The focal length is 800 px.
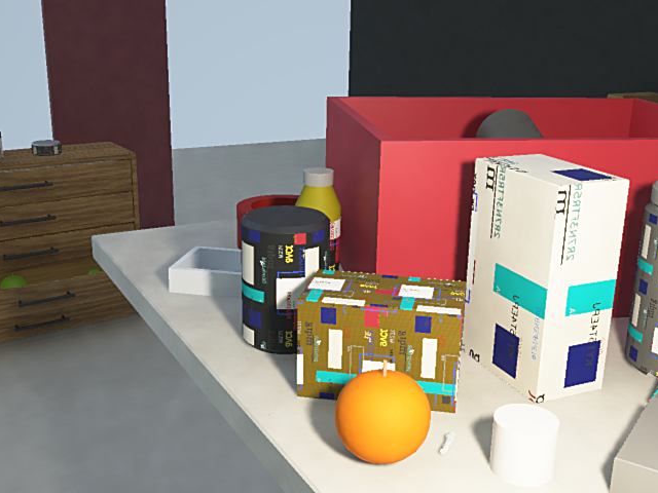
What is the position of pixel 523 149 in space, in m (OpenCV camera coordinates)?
(0.168, -0.084, 0.684)

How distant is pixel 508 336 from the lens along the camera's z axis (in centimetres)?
60.8

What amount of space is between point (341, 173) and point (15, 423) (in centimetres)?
140.6

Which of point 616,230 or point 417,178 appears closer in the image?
point 616,230

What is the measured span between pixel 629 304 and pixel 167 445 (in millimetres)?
1340

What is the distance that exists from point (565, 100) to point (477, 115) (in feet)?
0.376

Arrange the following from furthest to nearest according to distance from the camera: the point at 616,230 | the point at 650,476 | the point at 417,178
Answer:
the point at 417,178 → the point at 616,230 → the point at 650,476

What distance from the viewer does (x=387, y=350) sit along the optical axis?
566mm

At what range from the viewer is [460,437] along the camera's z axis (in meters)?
0.541

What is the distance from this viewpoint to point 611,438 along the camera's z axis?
1.779 ft

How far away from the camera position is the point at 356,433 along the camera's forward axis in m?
0.487

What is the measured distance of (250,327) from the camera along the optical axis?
2.176 ft

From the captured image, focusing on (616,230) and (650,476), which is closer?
(650,476)

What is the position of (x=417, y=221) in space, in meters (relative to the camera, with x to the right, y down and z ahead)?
(0.077, -0.022, 0.689)

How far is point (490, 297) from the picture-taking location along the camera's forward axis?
625mm

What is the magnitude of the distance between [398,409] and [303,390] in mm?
123

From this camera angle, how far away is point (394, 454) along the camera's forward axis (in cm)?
48.7
